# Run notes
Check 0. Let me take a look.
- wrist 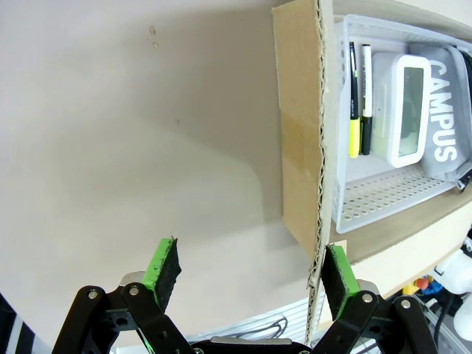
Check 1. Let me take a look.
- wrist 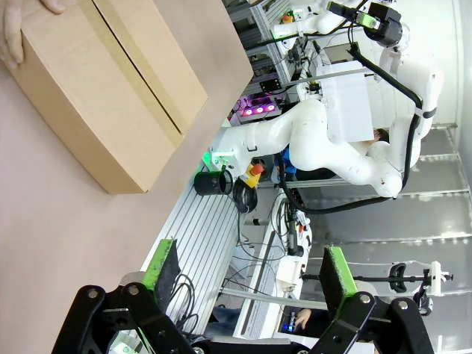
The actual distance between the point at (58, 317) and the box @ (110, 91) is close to 35 centimetres.
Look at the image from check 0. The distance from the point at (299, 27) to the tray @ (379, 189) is 24 centimetres.
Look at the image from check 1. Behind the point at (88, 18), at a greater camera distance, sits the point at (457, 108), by 240 centimetres.
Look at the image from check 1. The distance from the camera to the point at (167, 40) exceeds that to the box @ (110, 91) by 10 centimetres.
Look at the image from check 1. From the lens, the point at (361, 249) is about 262 centimetres away.
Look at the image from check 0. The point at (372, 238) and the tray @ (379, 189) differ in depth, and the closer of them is the point at (372, 238).
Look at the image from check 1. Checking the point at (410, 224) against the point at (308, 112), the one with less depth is the point at (308, 112).
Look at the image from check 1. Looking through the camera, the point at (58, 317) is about 32 centimetres away.
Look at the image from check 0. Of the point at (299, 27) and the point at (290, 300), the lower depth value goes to the point at (299, 27).
